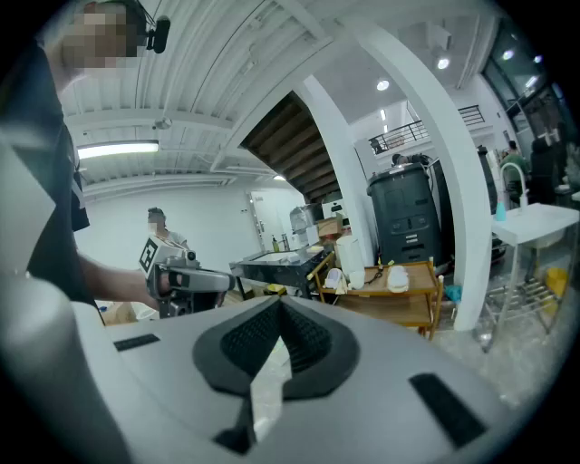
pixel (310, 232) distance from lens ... 2.01 m
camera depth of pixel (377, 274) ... 0.73 m
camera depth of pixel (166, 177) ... 2.09 m
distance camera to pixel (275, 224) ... 4.15 m
